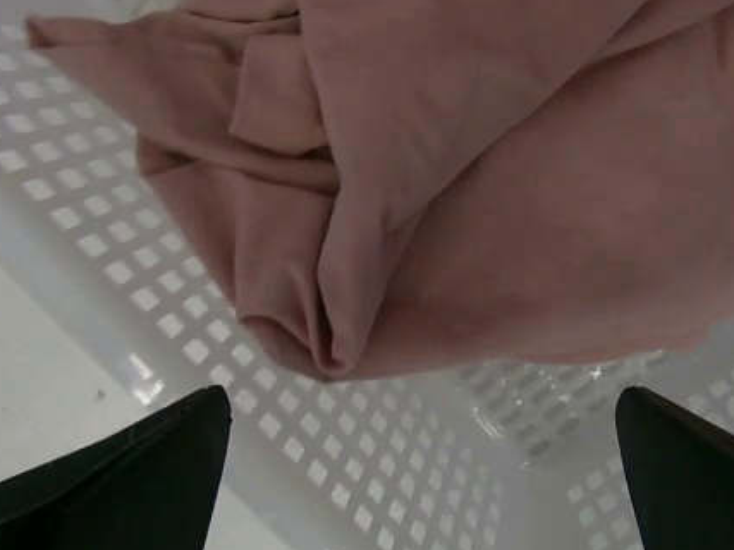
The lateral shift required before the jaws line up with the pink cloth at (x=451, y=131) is 0.008m to the right.
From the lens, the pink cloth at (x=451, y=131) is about 0.202m away.
